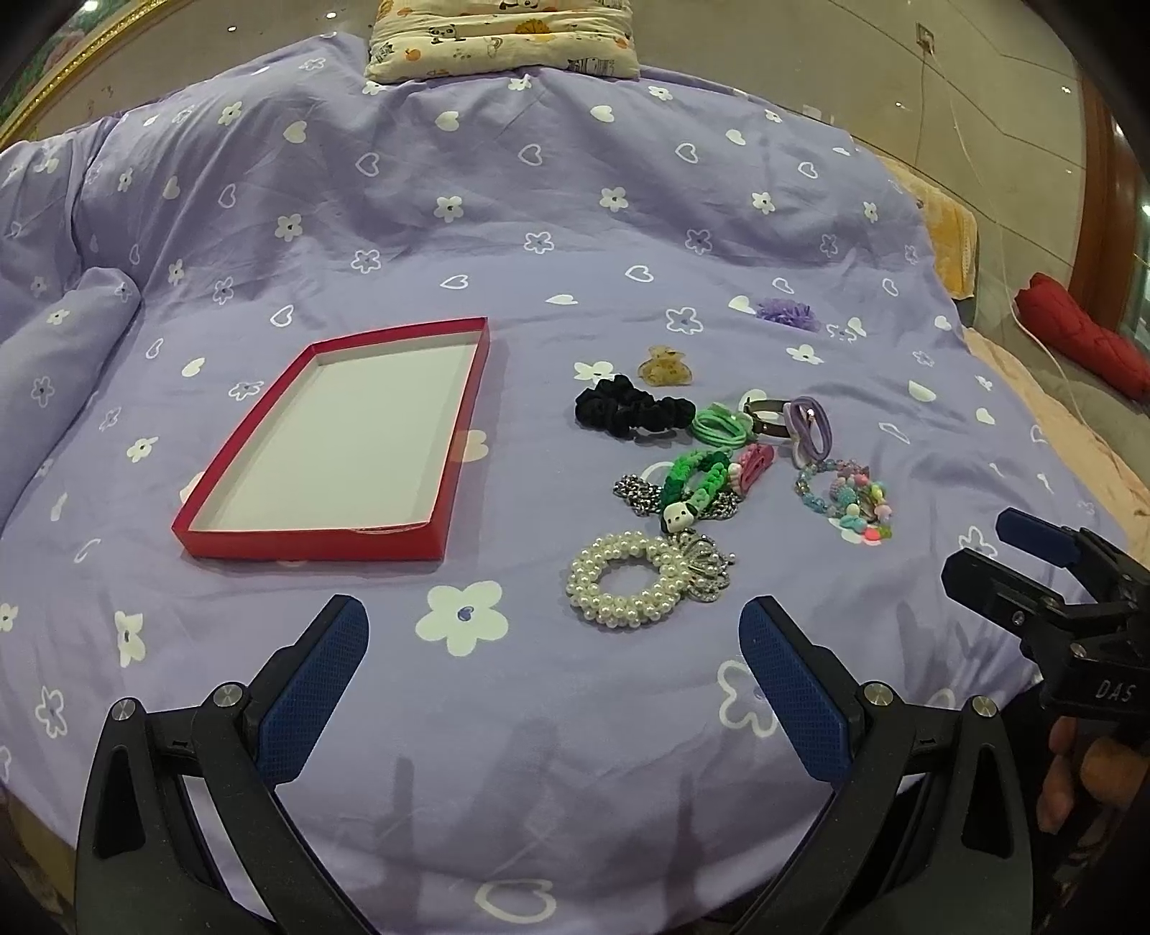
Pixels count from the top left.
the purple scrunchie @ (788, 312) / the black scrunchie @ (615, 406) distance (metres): 0.309
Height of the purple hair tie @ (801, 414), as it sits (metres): 0.030
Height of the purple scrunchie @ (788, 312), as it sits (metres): 0.031
